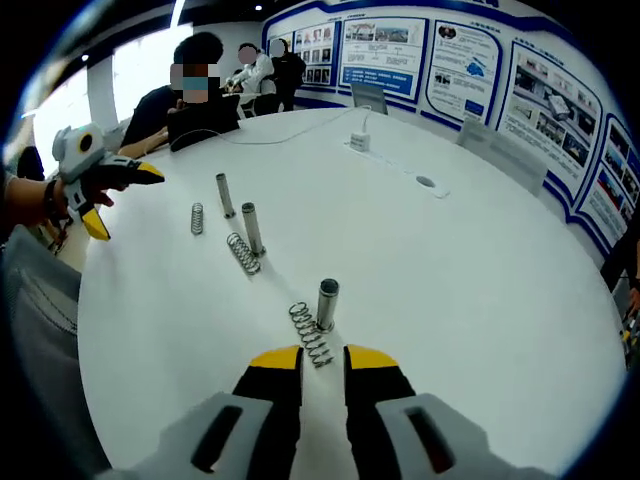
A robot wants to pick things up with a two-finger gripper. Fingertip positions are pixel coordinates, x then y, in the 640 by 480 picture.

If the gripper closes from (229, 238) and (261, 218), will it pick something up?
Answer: Yes

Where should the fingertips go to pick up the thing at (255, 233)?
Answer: [[231, 235], [261, 219]]

